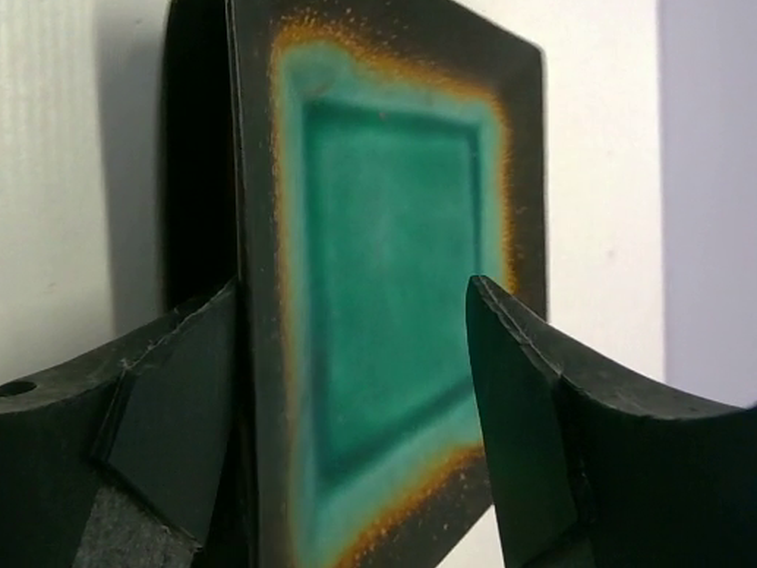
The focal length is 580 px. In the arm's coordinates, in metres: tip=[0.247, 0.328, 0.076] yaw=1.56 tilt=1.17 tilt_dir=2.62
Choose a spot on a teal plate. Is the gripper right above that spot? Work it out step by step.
Teal plate: pixel (388, 114)
Where the gripper would land: (309, 284)
Gap right in the image ≈ 0.034 m
Gap up in the image ≈ 0.054 m
Image right, in the arm's axes = (cos(yaw), sin(yaw)) = (cos(1.56), sin(1.56)) = (0.011, 1.000)
Image up, in the arm's axes = (-sin(yaw), cos(yaw)) = (-1.000, 0.011)
Move = gap right * image right + gap up * image up = 0.034 * (0.011, 1.000) + 0.054 * (-1.000, 0.011) = (-0.054, 0.035) m
New position = tip + move = (0.247, 0.328) + (-0.054, 0.035) = (0.193, 0.363) m
Distance to move = sqrt((-0.054)^2 + 0.035^2) = 0.064 m
Lined up (within 0.02 m)? 0.064 >= 0.02, so no
